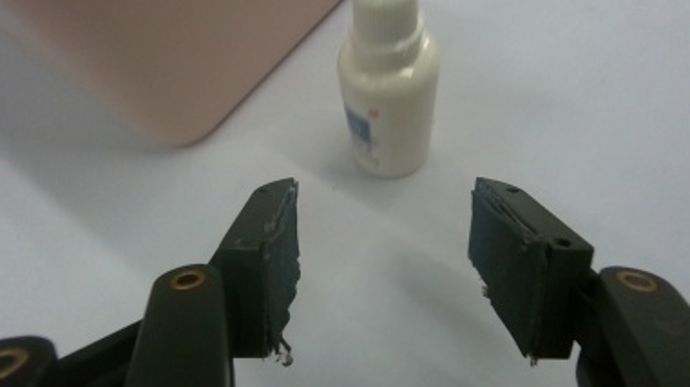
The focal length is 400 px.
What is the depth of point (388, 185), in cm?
15.4
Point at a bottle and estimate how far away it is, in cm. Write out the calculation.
Location: (388, 85)
Opposite edges: (337, 73), (439, 73)
Size in the image = 439 − 337 = 102 px
Real size ≈ 2.9 cm
Depth = focal length × real size / size in the image = 400 × 2.9 / 102 = 11.4 cm
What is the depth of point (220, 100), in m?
0.17
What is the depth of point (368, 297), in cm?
13.6
